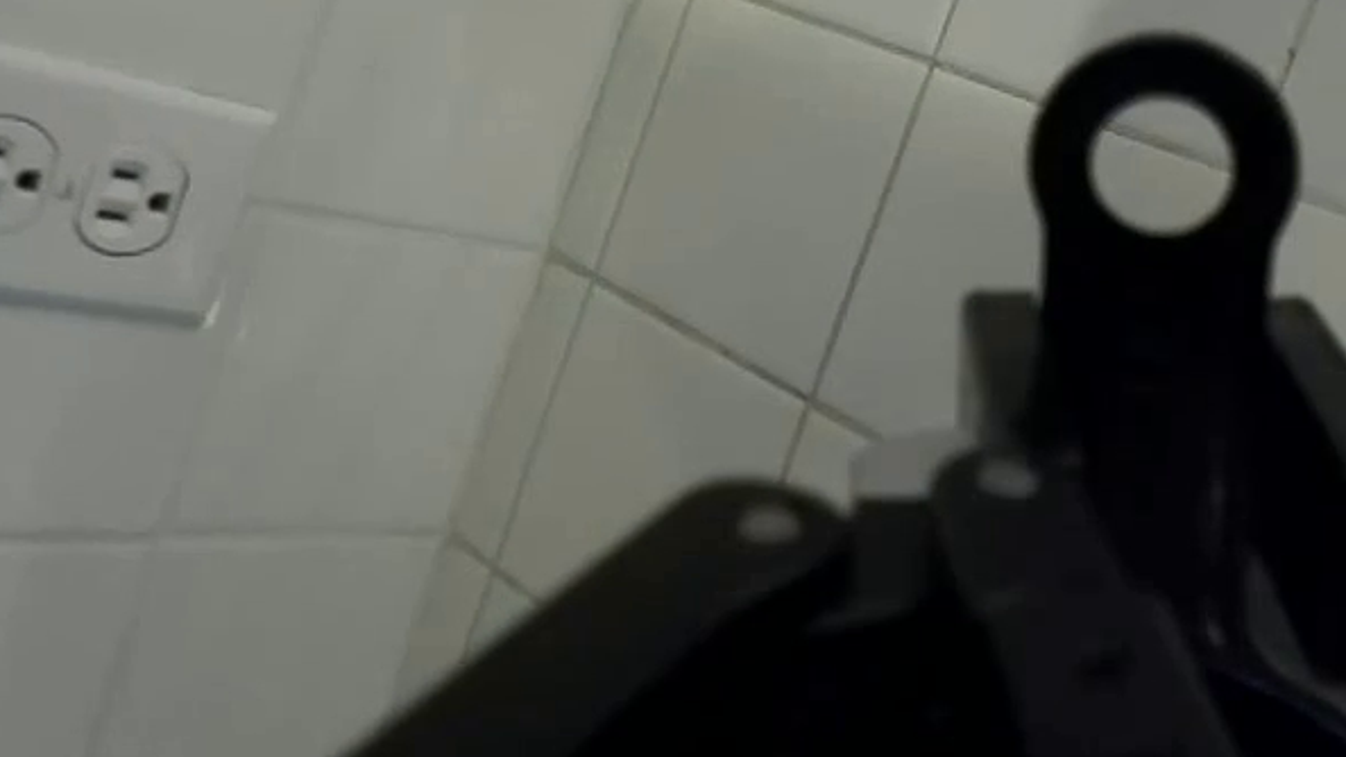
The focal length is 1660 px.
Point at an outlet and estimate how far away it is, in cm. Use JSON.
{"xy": [44, 180], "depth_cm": 46.4}
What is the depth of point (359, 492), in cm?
58.5
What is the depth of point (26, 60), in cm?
45.1
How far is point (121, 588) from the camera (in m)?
0.526
